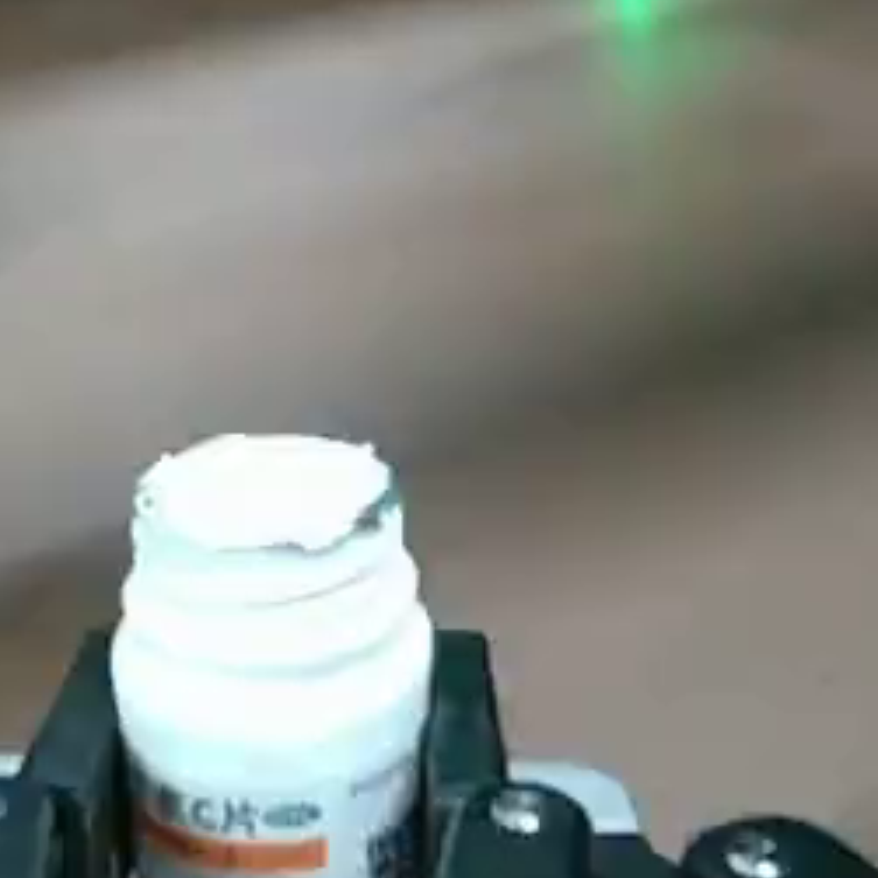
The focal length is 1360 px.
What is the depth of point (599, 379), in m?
0.485
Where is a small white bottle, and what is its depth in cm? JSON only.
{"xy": [274, 638], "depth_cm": 12.1}
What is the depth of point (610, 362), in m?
0.497
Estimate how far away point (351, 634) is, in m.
0.122
